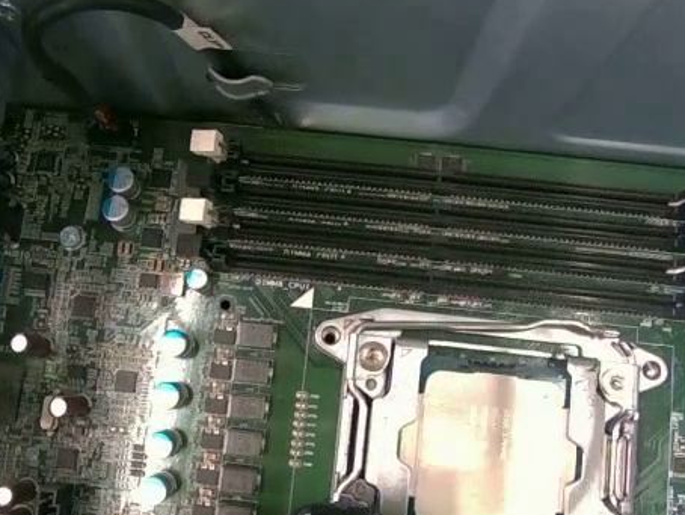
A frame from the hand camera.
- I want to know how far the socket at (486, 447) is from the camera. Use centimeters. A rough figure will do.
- Close to 17 cm.
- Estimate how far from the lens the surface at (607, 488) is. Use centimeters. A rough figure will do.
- I'd say 17 cm.
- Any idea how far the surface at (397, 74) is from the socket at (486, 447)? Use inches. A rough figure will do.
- My estimate is 4 in.
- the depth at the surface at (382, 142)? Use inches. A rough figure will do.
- It's 8 in away.
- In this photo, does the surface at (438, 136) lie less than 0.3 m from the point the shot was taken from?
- Yes
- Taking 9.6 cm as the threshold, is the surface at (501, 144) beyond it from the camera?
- Yes
